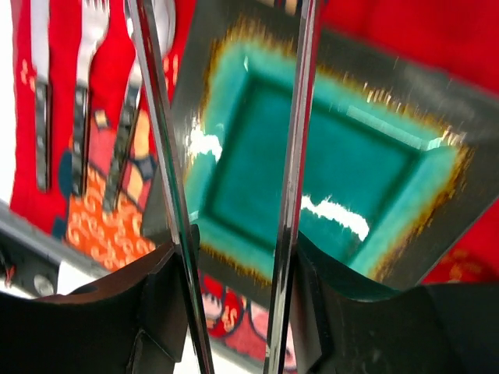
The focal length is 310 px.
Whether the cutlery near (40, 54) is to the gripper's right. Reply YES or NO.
NO
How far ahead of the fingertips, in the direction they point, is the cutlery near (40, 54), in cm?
The cutlery near (40, 54): 16.9 cm.
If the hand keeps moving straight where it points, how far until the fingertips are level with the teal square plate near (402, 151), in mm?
It's 58 mm.
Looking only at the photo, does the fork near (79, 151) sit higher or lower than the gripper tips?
The fork near (79, 151) is higher in the photo.
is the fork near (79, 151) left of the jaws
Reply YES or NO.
YES
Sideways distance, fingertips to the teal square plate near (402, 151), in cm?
Best guess: 9.9 cm right.
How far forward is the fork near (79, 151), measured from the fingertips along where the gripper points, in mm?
It's 124 mm.
